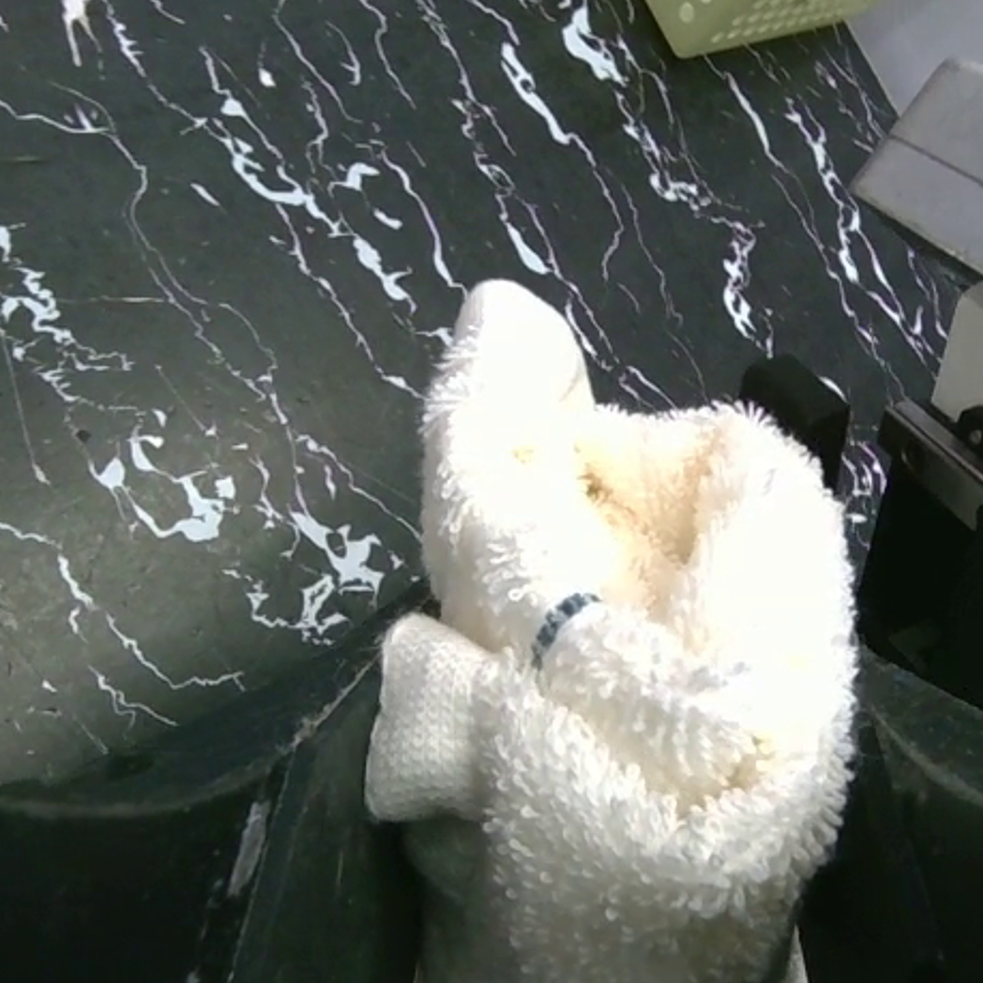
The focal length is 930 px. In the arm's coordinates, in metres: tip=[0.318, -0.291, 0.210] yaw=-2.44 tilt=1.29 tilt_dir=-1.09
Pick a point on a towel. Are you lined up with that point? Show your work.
Towel: pixel (607, 767)
Where the gripper would land, going straight down: (253, 708)
Error right in the image: about -0.038 m (as if seen from straight overhead; perspective puts the point's pixel right of the landing spot)
Error up in the image: about -0.028 m
Image right, in the arm's axes = (cos(yaw), sin(yaw)) = (cos(-2.44), sin(-2.44)) = (-0.764, -0.645)
Image up, in the arm's axes = (-sin(yaw), cos(yaw)) = (0.645, -0.764)
Move = error right * image right + error up * image up = -0.038 * (-0.764, -0.645) + (-0.028) * (0.645, -0.764) = (0.011, 0.046) m
Target = tip + move = (0.318, -0.291) + (0.011, 0.046) = (0.329, -0.245) m
Distance to move = sqrt(0.011^2 + 0.046^2) = 0.047 m
Lined up (within 0.02 m)? 0.047 >= 0.02, so no
